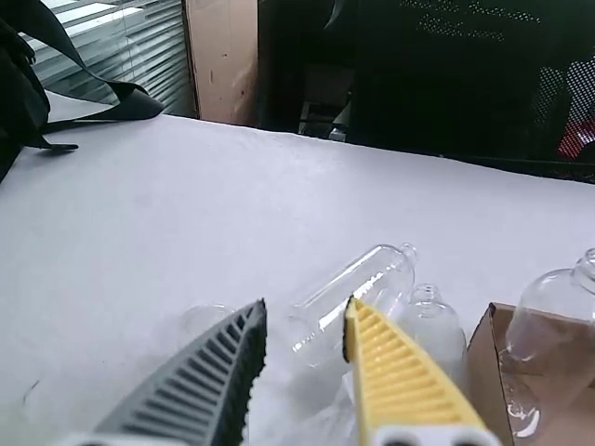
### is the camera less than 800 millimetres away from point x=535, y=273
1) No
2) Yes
2

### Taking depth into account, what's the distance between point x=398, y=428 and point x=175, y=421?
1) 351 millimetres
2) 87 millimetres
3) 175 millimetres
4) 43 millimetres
4

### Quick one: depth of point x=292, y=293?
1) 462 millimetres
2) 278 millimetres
2

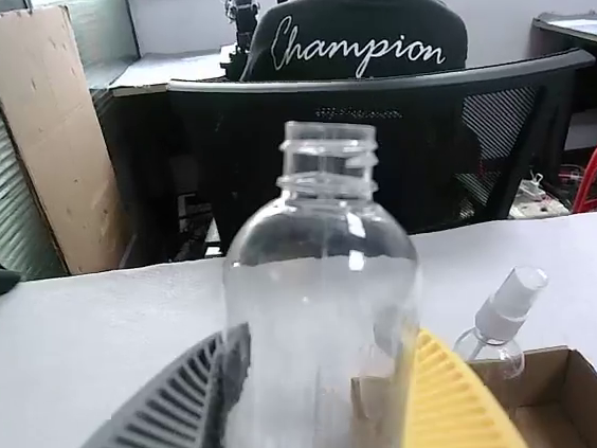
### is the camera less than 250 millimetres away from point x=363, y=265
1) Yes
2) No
1

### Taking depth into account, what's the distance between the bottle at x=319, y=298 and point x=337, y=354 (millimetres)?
15 millimetres.

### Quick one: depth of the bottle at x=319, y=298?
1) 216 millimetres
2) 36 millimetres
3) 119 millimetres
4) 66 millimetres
3

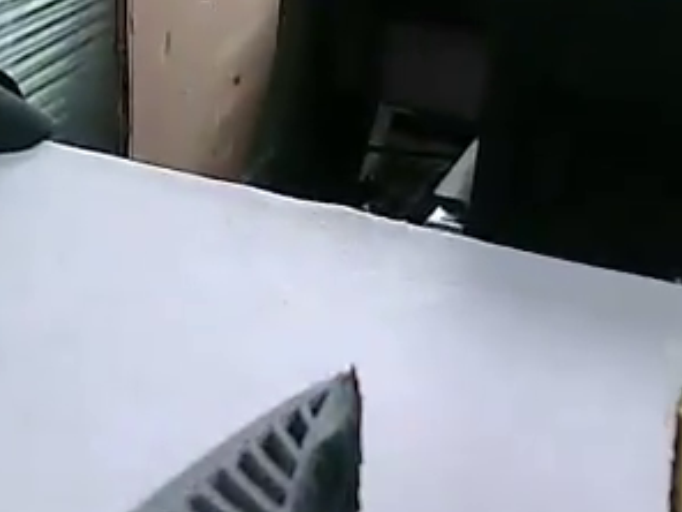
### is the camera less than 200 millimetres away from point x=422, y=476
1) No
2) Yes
1

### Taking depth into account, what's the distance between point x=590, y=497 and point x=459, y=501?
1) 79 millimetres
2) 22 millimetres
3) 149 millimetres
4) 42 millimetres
4

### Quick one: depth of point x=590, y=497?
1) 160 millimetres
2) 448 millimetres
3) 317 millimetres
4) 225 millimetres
3

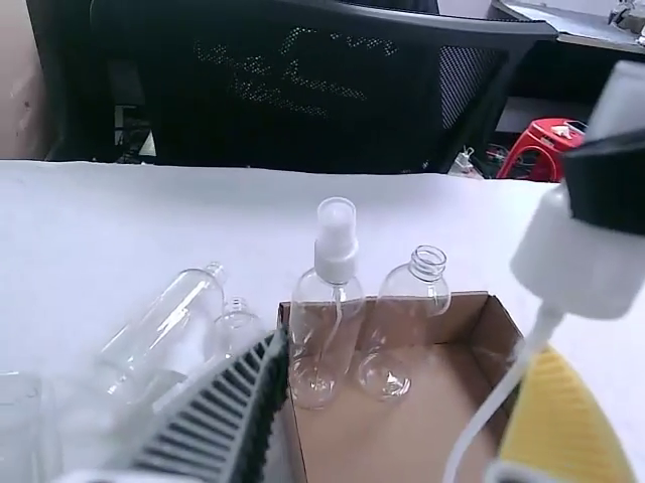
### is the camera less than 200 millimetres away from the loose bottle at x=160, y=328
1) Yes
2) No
2

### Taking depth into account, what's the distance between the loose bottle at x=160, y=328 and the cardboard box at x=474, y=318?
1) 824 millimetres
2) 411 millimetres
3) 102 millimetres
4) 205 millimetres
4

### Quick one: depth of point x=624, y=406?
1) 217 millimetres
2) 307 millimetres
2

